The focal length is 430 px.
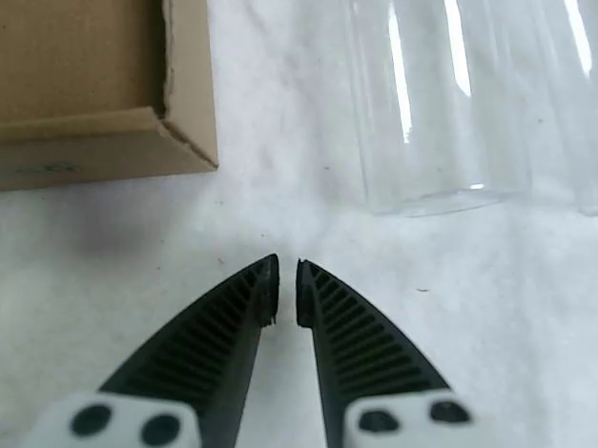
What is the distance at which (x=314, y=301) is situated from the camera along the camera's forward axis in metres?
0.122

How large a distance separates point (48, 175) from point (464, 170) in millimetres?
169

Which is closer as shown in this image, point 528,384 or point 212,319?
point 212,319

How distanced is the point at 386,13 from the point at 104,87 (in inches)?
4.95

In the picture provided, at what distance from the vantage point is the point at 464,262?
0.184 metres

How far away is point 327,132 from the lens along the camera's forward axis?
0.620 feet

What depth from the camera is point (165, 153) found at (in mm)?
139

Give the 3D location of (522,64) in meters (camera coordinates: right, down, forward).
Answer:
(0.102, -0.073, 0.195)

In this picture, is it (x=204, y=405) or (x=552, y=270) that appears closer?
(x=204, y=405)

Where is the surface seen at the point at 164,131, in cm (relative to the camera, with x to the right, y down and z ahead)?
(-3.5, -2.4, 11.3)

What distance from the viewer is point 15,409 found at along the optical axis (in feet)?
0.584

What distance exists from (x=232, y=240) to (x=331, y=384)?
102 mm

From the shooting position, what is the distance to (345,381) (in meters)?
0.091

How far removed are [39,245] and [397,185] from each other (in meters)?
0.158

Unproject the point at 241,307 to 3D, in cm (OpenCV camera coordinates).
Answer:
(-1.6, 2.3, 11.8)

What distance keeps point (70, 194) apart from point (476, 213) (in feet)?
0.582

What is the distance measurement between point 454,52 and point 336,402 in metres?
0.167

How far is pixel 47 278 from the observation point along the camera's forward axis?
186 millimetres

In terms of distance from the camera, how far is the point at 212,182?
18.8 centimetres

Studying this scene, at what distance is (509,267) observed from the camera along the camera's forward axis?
0.603ft

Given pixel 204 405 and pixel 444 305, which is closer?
pixel 204 405
